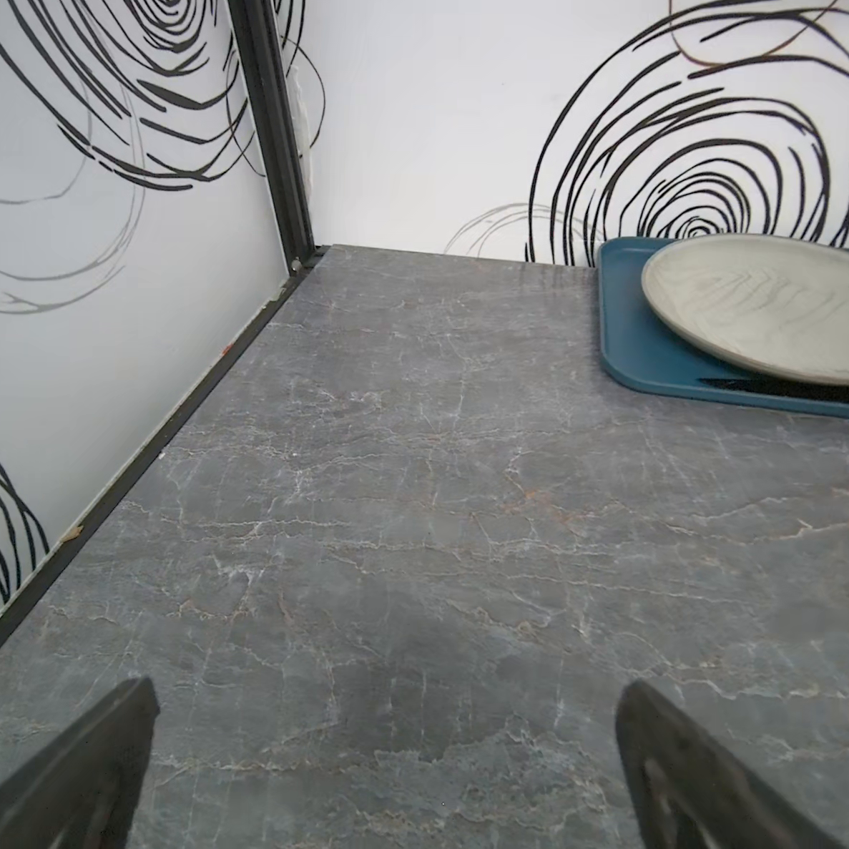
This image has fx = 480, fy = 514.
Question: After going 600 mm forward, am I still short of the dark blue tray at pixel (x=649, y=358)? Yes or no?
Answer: No

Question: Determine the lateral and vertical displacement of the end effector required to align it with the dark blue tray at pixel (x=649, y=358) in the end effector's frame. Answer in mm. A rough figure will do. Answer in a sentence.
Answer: To center the dark blue tray at pixel (x=649, y=358) on the tool axis, the gripper moves 204 mm to the right and 36 mm down.

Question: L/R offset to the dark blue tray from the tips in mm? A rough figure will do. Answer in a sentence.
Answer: Seen from the wrist camera, the dark blue tray is offset from the fingertips by 204 mm to the right.

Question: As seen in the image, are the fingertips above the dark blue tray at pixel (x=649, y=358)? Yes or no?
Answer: No.

